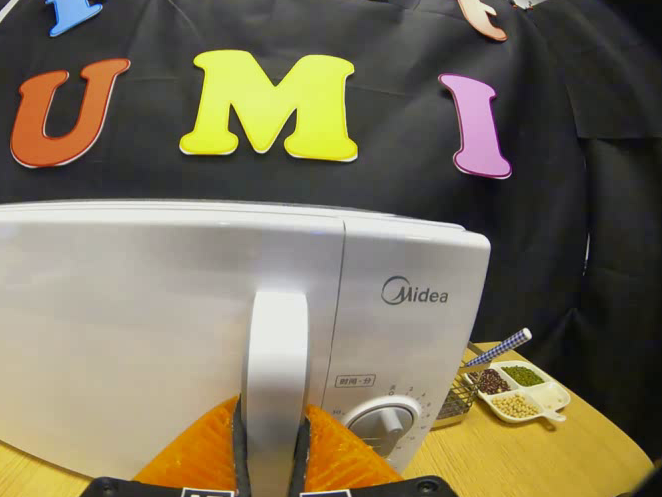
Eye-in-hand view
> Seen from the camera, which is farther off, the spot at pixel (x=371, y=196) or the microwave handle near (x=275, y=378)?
Probably the spot at pixel (x=371, y=196).
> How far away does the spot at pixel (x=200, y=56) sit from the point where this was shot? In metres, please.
That's 0.523 metres.
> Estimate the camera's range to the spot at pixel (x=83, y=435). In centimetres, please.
Estimated at 10.6 centimetres.
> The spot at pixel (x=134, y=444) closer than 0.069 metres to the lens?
No
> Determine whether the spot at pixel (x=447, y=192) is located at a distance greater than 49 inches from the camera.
No
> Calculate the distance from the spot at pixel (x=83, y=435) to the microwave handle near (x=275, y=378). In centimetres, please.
Estimated: 13.2 centimetres.
